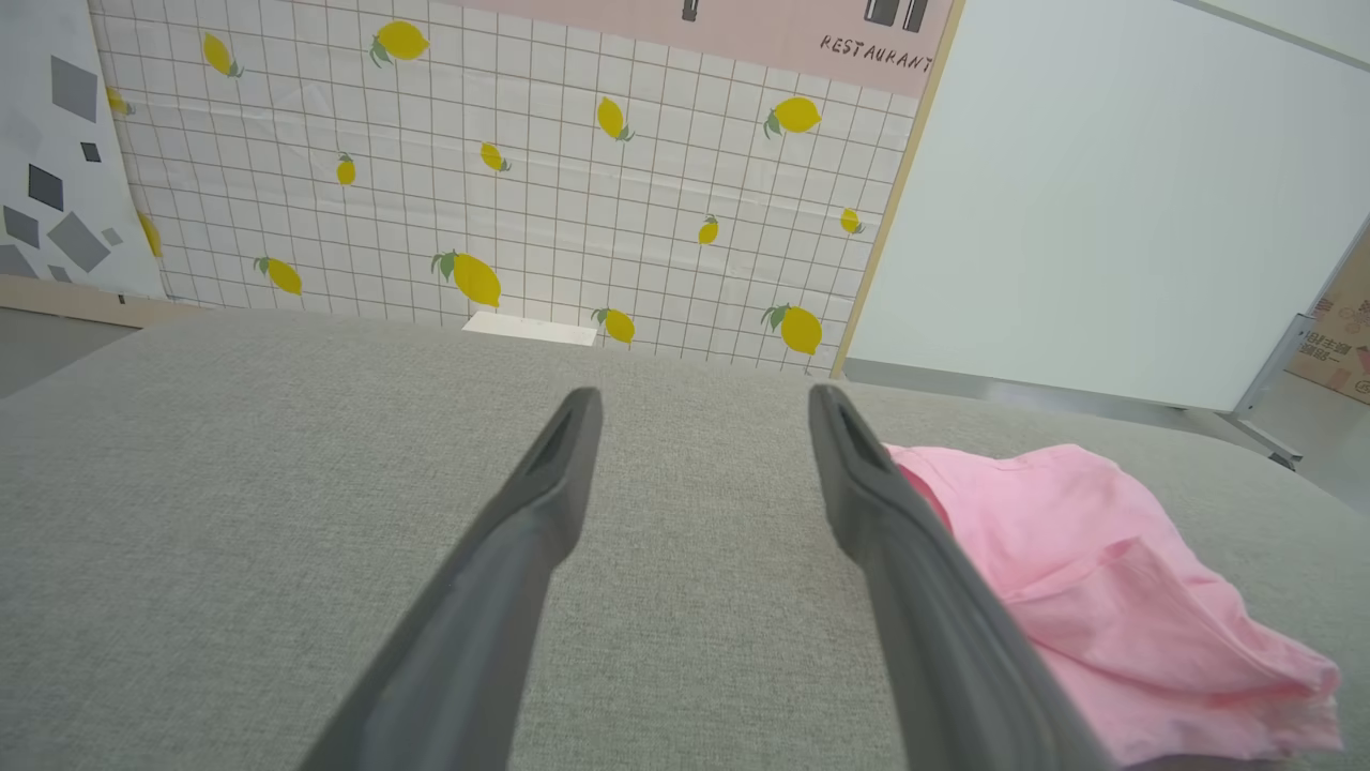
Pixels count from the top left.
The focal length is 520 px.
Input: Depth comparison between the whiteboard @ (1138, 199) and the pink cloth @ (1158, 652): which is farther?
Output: the whiteboard
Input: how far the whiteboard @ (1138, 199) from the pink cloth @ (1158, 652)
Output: 45.5 inches
